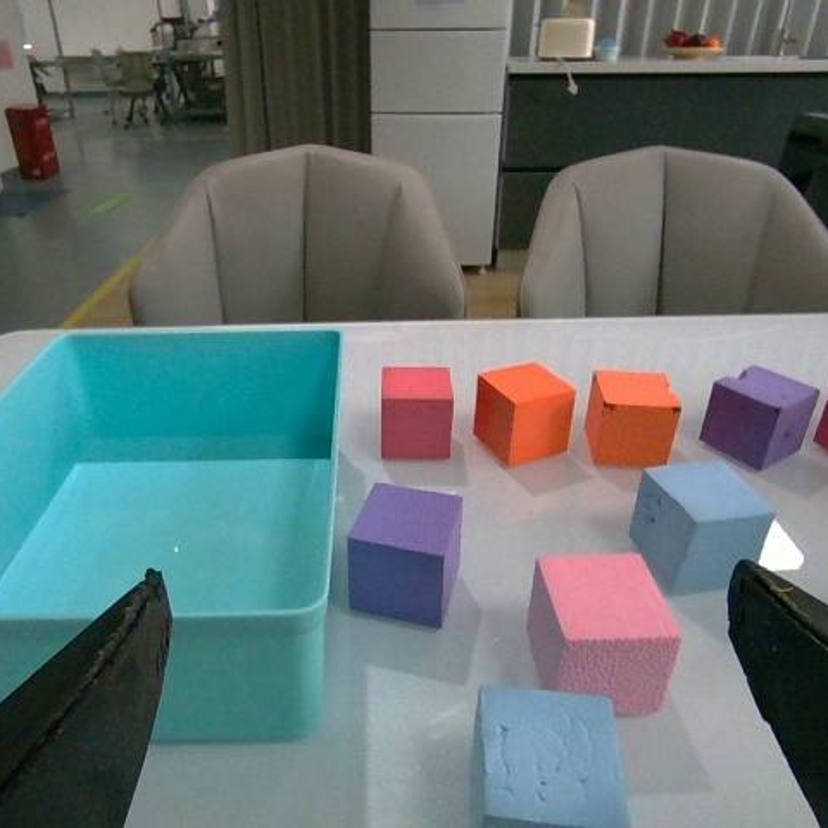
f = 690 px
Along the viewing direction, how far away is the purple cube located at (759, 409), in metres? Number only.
0.544
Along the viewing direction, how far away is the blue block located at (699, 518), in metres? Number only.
0.413
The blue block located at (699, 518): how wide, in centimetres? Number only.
8.5
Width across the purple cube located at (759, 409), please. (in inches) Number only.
3.2
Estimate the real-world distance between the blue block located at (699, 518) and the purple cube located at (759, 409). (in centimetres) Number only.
18.6
